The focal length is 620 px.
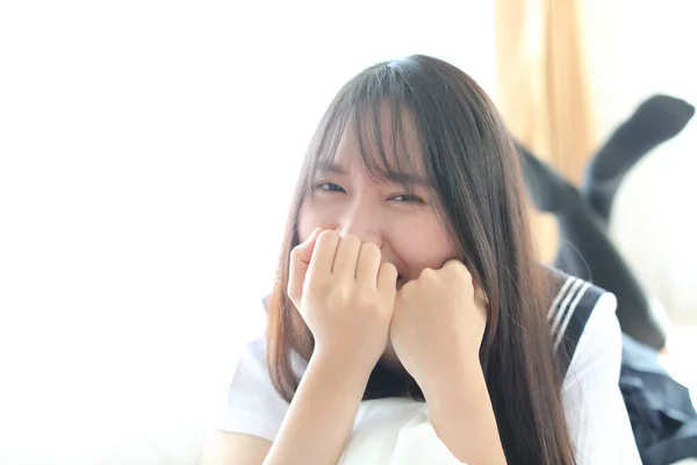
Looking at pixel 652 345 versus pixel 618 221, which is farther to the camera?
pixel 618 221

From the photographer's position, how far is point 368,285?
1.99ft

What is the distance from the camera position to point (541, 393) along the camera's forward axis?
72cm

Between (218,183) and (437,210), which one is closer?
(437,210)

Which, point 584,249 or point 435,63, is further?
point 584,249

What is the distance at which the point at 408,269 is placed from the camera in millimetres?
681

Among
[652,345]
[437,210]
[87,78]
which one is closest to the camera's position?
[437,210]

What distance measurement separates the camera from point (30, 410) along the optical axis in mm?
689

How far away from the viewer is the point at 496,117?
728mm

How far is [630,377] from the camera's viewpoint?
0.93 metres

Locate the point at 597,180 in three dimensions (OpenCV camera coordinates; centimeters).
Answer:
(48, -10, 118)

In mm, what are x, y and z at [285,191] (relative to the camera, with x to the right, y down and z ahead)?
(-98, -64, 958)

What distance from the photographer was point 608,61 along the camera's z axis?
4.71 ft

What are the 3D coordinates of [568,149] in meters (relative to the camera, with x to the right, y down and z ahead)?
(0.52, -0.20, 1.45)

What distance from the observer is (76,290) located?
2.50ft

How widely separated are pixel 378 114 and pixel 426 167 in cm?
8

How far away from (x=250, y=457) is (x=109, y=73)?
20.3 inches

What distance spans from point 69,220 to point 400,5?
0.69m

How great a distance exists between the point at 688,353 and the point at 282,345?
2.54 ft

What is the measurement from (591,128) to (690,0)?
0.33m

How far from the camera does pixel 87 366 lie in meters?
0.74

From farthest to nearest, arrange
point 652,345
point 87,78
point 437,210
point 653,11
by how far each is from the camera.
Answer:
point 653,11 → point 652,345 → point 87,78 → point 437,210
